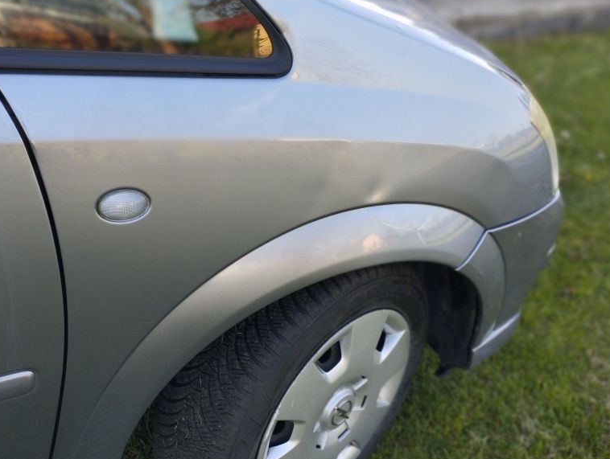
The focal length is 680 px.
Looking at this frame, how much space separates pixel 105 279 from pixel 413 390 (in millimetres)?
1305

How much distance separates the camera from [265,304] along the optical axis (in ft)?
4.37

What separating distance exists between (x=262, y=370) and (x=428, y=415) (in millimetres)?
901

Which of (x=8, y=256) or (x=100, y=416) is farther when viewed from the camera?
(x=100, y=416)

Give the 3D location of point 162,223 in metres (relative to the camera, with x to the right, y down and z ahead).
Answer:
(-0.25, -0.01, 1.18)

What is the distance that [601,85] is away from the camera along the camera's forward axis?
178 inches

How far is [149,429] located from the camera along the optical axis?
5.41 feet

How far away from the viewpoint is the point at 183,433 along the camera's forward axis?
147 centimetres

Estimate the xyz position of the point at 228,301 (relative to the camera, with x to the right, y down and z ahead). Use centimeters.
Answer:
(-15, 14, 129)

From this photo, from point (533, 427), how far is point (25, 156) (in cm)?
172

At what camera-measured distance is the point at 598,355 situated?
2404 mm

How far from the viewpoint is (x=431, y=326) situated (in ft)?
6.47

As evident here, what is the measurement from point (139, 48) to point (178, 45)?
6.2 inches

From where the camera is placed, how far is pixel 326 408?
63.4 inches

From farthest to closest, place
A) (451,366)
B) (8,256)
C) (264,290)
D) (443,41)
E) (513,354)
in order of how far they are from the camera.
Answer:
(513,354) → (451,366) → (443,41) → (264,290) → (8,256)

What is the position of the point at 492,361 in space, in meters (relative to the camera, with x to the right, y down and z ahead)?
(0.64, 0.45, 2.35)

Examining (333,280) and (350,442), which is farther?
(350,442)

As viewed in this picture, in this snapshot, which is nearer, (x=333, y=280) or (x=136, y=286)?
(x=136, y=286)

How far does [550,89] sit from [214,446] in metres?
3.69

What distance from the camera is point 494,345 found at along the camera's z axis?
192 cm

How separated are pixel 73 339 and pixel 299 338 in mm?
458

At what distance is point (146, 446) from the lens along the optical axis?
1851mm

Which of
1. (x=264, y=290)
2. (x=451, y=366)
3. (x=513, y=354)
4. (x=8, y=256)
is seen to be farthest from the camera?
(x=513, y=354)
